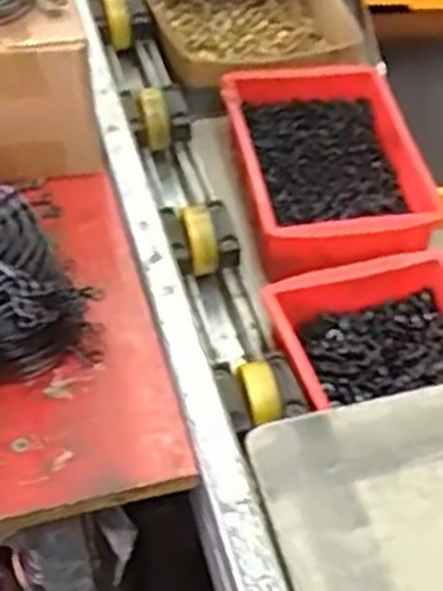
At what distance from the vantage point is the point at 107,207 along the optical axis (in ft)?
1.956

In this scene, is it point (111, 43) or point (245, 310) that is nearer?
point (245, 310)

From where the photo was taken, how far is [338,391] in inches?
20.34

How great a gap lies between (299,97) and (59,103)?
0.238m

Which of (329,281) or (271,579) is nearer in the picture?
(271,579)

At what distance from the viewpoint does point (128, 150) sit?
618mm

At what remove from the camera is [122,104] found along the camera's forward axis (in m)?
0.694

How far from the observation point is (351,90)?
740 millimetres

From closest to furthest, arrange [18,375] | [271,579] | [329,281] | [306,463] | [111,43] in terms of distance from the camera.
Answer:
[271,579], [306,463], [18,375], [329,281], [111,43]

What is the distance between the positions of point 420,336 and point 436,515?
6.13 inches

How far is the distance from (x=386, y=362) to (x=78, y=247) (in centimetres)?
21.4

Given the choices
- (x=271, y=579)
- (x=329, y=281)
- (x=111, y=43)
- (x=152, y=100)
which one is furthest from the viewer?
(x=111, y=43)

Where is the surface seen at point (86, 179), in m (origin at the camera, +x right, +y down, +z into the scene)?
(-0.090, -0.077, 0.610)

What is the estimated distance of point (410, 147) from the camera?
0.697 m

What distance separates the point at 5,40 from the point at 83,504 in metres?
0.290

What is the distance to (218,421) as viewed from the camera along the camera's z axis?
0.462 metres

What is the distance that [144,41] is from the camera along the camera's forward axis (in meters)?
0.789

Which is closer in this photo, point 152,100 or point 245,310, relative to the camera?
point 245,310

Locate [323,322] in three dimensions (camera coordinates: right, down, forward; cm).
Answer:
(6.7, 1.8, 56.3)

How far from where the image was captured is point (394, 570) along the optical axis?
0.404 m

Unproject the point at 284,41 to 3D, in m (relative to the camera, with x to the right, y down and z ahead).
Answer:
(0.060, -0.232, 0.829)

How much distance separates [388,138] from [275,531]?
397mm

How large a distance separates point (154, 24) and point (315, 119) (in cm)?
16.9
